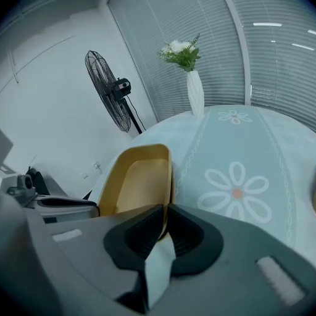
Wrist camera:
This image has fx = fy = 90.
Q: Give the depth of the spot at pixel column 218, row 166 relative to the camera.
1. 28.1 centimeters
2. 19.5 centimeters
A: 2.
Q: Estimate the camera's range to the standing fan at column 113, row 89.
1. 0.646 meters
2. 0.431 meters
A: 1.
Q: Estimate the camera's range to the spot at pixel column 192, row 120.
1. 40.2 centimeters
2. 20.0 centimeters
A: 1.
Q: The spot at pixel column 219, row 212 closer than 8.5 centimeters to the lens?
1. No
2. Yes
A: 1.
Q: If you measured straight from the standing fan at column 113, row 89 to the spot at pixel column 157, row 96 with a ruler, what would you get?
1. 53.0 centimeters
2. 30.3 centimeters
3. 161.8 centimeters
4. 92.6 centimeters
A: 1.
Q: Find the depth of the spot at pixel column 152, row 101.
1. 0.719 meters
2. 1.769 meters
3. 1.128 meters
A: 3.
